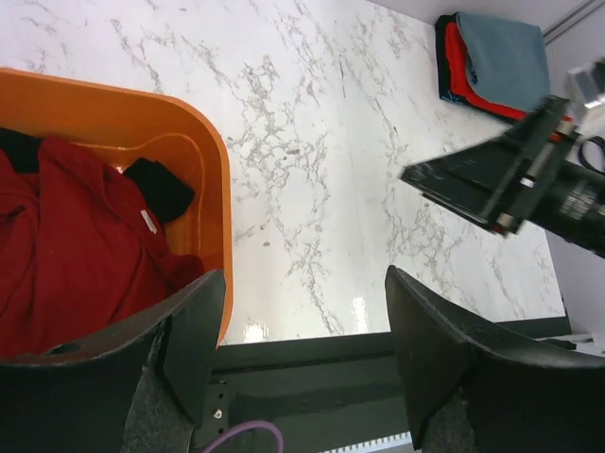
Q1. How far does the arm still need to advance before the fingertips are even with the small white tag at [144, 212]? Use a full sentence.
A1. Moving straight along its axis, the tool tip reaches the level of the small white tag at [144, 212] after 19.0 centimetres.

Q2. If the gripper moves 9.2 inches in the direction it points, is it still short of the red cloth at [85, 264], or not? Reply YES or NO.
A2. NO.

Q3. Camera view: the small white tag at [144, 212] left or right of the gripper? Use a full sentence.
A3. With respect to the fingers, the small white tag at [144, 212] is located on the left.

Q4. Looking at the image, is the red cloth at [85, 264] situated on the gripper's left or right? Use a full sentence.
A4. The red cloth at [85, 264] lies to the gripper's left.

